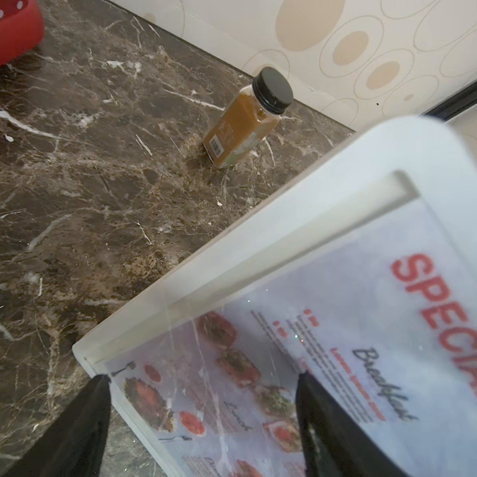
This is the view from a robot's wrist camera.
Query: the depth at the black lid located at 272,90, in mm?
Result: The camera is 253mm from the black lid located at 272,90.
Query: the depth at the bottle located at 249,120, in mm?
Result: The camera is 274mm from the bottle located at 249,120.
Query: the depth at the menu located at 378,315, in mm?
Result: The camera is 73mm from the menu located at 378,315.
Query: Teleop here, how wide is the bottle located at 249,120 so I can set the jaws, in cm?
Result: Around 4.9cm, I'd say.
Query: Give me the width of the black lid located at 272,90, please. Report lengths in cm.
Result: About 4.1cm, judging by the image.
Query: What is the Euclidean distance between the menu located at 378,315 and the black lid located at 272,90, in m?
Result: It's about 0.236m.
